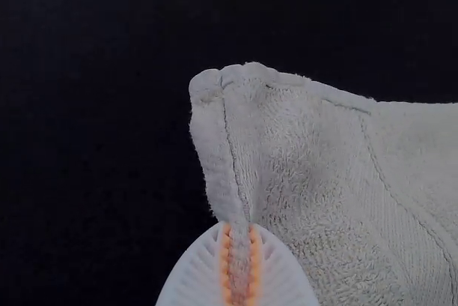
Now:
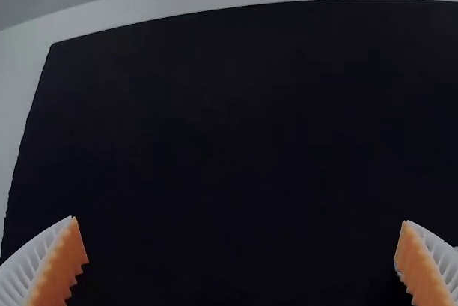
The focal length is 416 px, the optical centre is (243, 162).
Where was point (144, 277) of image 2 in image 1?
out of view
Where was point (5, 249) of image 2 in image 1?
out of view
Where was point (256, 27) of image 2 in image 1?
out of view
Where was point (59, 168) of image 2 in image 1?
out of view
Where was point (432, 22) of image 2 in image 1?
out of view
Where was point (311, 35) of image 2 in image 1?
out of view
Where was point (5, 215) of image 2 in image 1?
out of view
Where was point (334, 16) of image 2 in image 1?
out of view
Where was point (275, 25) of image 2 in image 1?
out of view
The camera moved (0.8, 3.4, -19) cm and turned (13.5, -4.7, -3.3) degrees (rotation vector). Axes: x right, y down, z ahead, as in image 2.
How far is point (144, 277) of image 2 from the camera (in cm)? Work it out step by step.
In image 1: out of view, so can't triangulate
Estimated depth ~ 30.4 cm
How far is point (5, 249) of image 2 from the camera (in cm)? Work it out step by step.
In image 1: out of view, so can't triangulate
Estimated depth ~ 32.1 cm
